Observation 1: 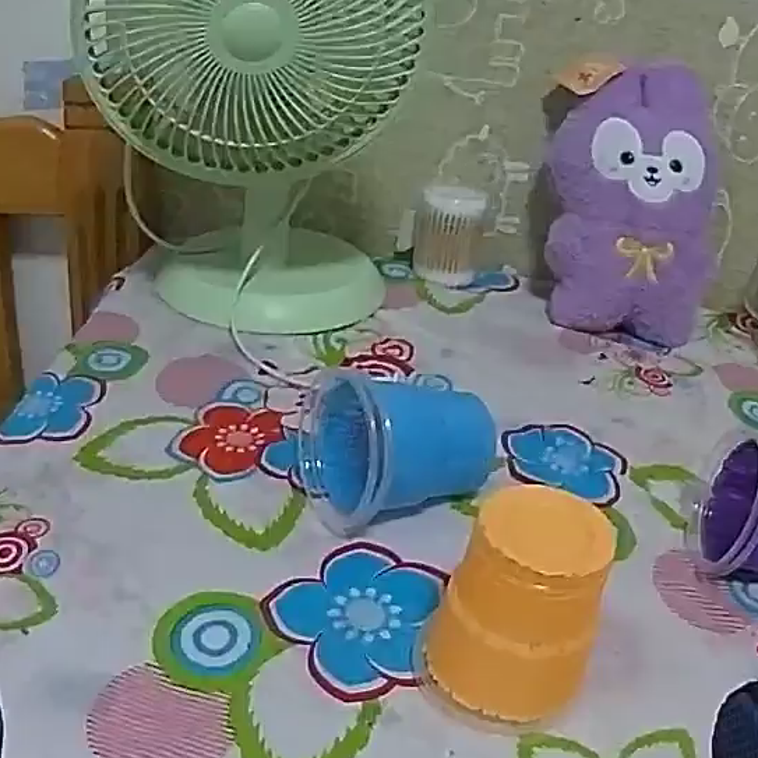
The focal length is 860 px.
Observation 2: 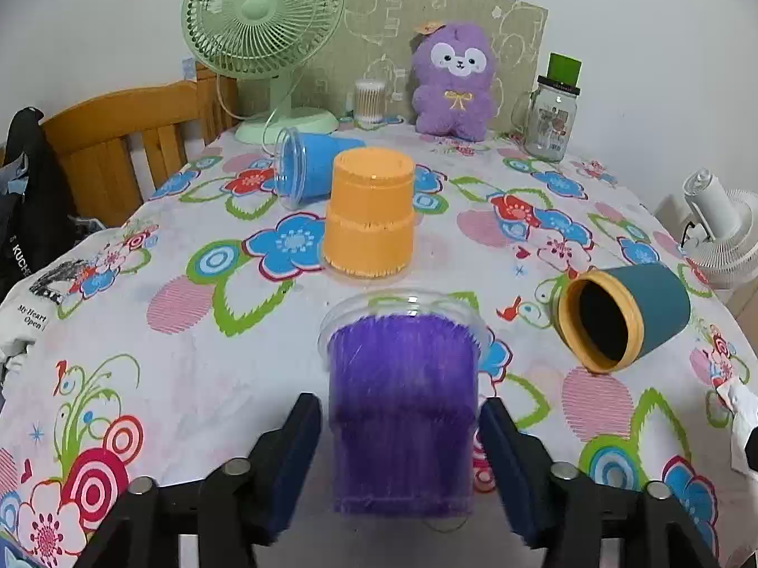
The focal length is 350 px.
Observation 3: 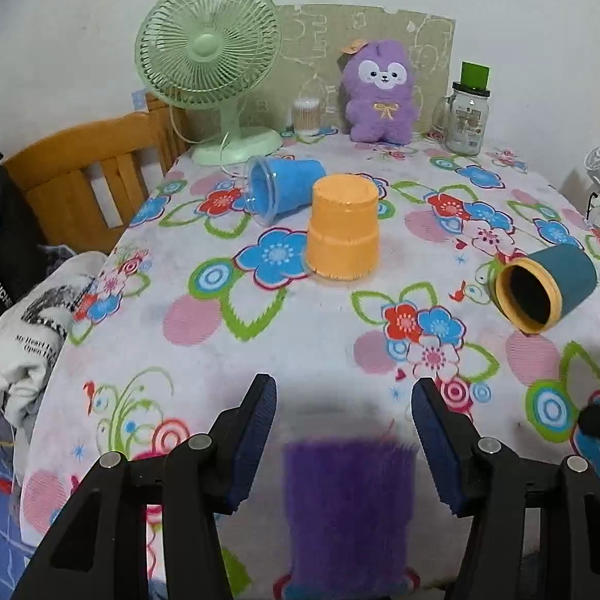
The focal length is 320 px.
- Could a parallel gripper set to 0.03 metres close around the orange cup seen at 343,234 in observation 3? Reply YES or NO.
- NO.
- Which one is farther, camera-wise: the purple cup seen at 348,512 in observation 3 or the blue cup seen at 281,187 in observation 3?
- the blue cup
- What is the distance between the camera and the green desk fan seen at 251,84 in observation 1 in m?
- It's roughly 0.464 metres from the lens.
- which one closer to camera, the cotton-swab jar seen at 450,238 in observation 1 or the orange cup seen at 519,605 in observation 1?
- Pretty sure it's the orange cup.
